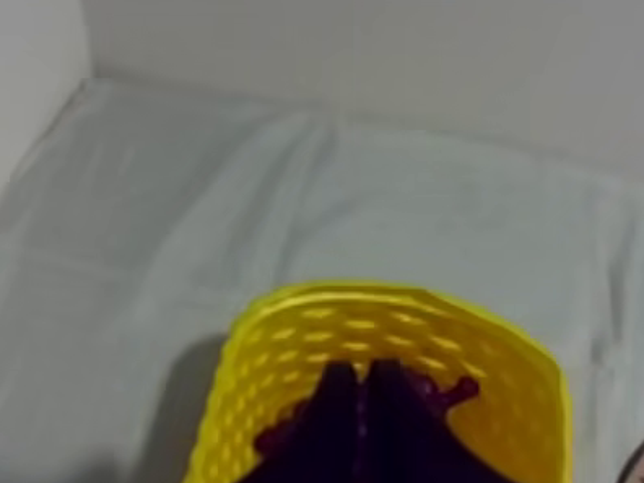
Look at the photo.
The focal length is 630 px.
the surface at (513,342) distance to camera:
350 millimetres
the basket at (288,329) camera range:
373 millimetres
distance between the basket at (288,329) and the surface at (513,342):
132 millimetres
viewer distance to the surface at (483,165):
583 millimetres
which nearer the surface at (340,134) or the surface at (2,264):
the surface at (2,264)
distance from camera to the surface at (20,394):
422 millimetres
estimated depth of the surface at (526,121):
575 millimetres
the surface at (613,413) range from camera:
426 millimetres
